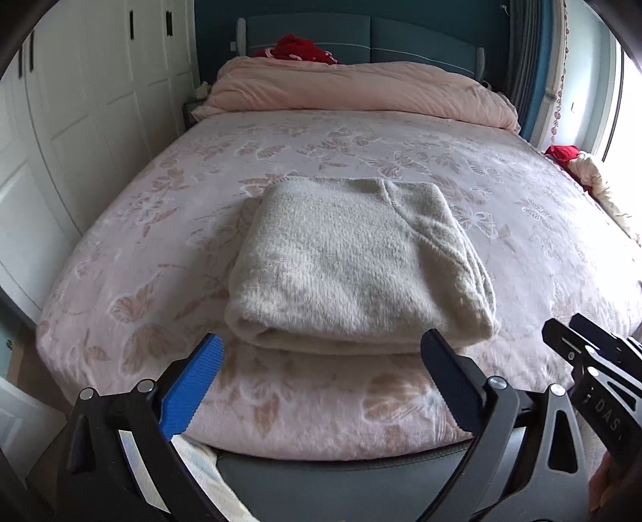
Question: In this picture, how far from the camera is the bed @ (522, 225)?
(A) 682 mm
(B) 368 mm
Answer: (B) 368 mm

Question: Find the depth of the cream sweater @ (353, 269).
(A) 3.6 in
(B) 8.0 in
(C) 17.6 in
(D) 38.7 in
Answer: (B) 8.0 in

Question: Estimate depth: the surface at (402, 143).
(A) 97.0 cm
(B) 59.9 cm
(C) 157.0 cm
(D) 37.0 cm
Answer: (B) 59.9 cm

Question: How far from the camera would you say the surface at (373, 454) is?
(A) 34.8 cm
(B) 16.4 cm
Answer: (B) 16.4 cm

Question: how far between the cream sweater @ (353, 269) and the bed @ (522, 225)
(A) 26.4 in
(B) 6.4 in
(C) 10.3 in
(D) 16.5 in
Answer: (D) 16.5 in

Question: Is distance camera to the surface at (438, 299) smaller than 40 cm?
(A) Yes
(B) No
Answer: (A) Yes

